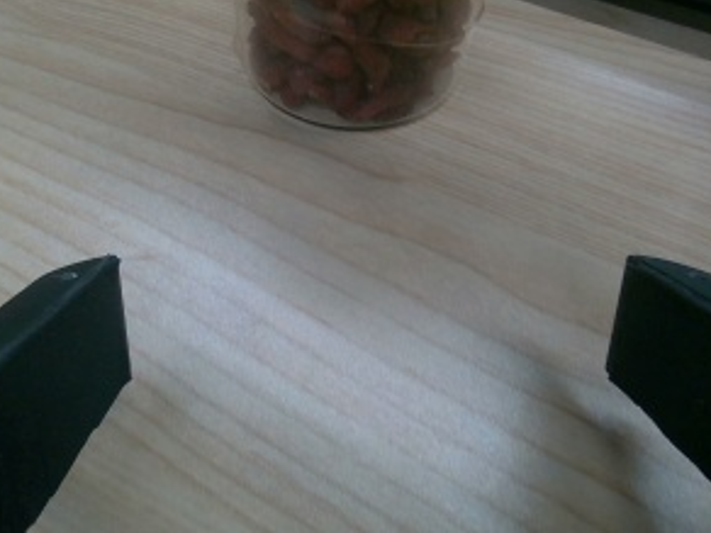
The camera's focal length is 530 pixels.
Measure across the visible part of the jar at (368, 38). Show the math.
Real size ≈ 5.9 cm
Edge pixels: (237, 38), (466, 38)
Apparent size = 466 − 237 = 229 px
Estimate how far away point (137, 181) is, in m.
0.132
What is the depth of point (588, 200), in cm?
13.1
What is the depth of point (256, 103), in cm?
14.7
